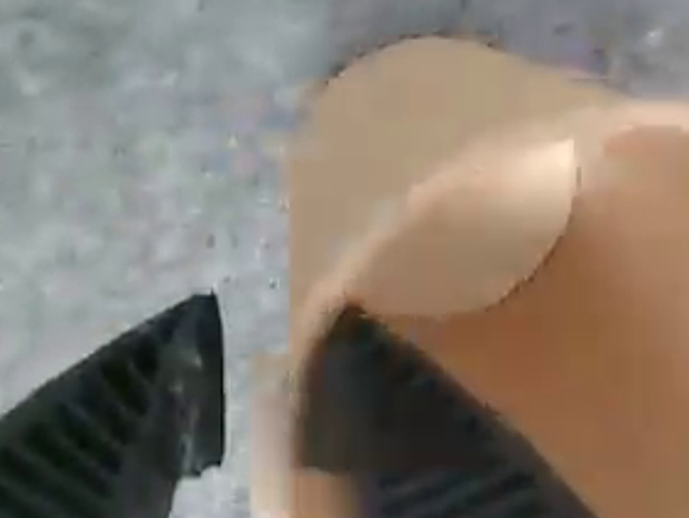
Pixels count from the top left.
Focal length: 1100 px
1. Can you tell how far the surface at (334, 47) is from the camera? Roughly is fine.
19 centimetres
2. What's the depth to the surface at (469, 38)? Roughly is fine.
20 centimetres
3. Which is nearest the camera out of the surface at (187, 168) and the surface at (143, 487)?
the surface at (143, 487)
4. Need depth of the surface at (268, 60) from the camera. Roughly is fine.
19 centimetres
5. How much is the distance from the surface at (268, 60) to the surface at (469, 38)? Roughly is fine.
4 centimetres
6. Give me the range from the camera to the surface at (442, 511). Roughly is fine.
10 centimetres
7. Say the depth of the surface at (405, 401). Roughly is fine.
12 centimetres
